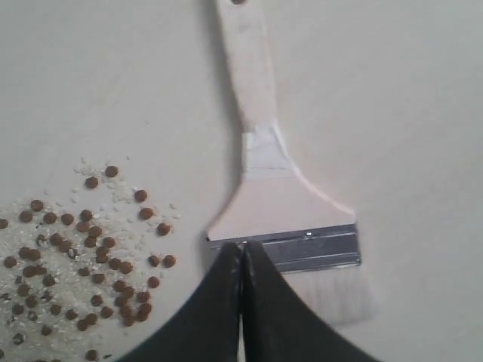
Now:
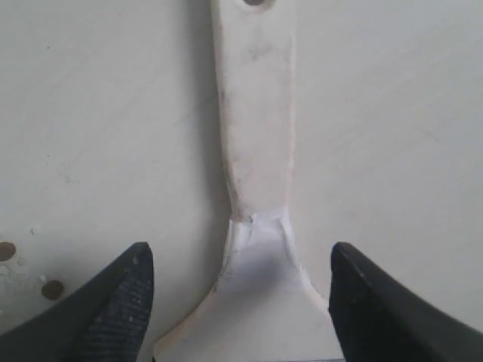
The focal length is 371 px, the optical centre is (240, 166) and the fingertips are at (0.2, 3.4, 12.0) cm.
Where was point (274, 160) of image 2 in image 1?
[263, 89]
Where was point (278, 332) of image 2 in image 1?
[284, 208]
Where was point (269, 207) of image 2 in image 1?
[265, 120]
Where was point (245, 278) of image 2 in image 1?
[256, 169]
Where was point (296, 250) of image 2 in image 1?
[286, 148]
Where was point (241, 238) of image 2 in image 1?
[250, 142]
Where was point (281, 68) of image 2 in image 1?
[257, 35]
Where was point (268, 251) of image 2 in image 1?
[268, 149]
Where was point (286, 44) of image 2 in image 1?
[258, 21]
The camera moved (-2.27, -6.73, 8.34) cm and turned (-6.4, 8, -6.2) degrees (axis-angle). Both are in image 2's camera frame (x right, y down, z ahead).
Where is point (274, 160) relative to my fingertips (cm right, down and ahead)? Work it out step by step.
In image 1: (263, 89)
Lens distortion: small
With the camera's turn undone = (263, 89) rotated by (6.4, -8, 6.2) degrees = (222, 45)
Disparity in y = 45 - 160 = -115 px
Pixels from centre = 45 - 166 = -121 px
Depth = (focal length * move down - pixels from centre * move ahead) / disparity = (371 * (-6.73) - (-121) * 8.34) / (-115) = (-2496.83 - (-1009.14)) / (-115) = -1487.69 / (-115) = 12.9 cm
Right of the camera = (x - centre x) * depth / focal length = (274 - 240) * 12.9 / 371 = 1.2 cm
Down from the camera = (y - centre y) * depth / focal length = (160 - 166) * 12.9 / 371 = -0.2 cm
From the fingertips = (right, down, depth) - fingertips = (1.2, -0.2, 12.9) - (0.2, 3.4, 12.0) = (1.0, -3.6, 0.9) cm
Between the fingers? no
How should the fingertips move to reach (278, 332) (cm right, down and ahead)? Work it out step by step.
In image 1: (284, 208)
Lens distortion: small
With the camera's turn undone = (284, 208) rotated by (6.4, -8, 6.2) degrees = (229, 168)
Disparity in y = 168 - 332 = -164 px
Pixels from centre = 168 - 166 = 2 px
Depth = (focal length * move down - pixels from centre * move ahead) / disparity = (371 * (-6.73) - 2 * 8.34) / (-164) = (-2496.83 - 16.68) / (-164) = -2513.51 / (-164) = 15.3 cm
Right of the camera = (x - centre x) * depth / focal length = (278 - 240) * 15.3 / 371 = 1.6 cm
Down from the camera = (y - centre y) * depth / focal length = (332 - 166) * 15.3 / 371 = 6.8 cm
From the fingertips = (right, down, depth) - fingertips = (1.6, 6.8, 15.3) - (0.2, 3.4, 12.0) = (1.4, 3.4, 3.3) cm
Between the fingers? no
